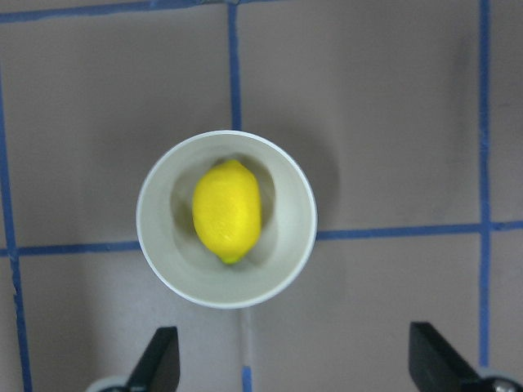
Measured from the fingertips in the gripper frame, the lemon lies 45 mm left, 36 mm up and 181 mm forward.
The forward distance from the fingertips along the approach axis to the bowl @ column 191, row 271 is 196 mm.
Centering the tool tip on the bowl calls for a sideways translation of 80 mm left.
